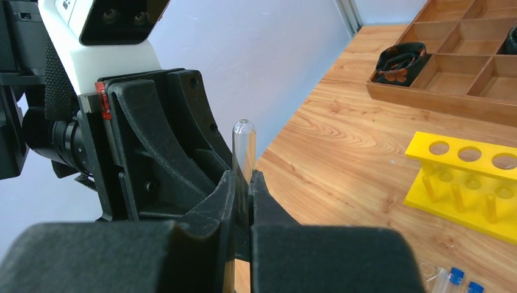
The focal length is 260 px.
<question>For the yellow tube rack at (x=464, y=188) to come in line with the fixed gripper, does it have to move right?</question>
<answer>no</answer>
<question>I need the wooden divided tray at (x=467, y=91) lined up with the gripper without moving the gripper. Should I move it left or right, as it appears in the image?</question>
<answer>left</answer>
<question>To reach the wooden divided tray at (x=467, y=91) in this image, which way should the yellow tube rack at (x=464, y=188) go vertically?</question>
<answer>up</answer>
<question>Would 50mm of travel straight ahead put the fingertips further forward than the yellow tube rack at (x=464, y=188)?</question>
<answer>no</answer>
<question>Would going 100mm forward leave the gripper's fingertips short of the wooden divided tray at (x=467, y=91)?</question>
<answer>yes</answer>
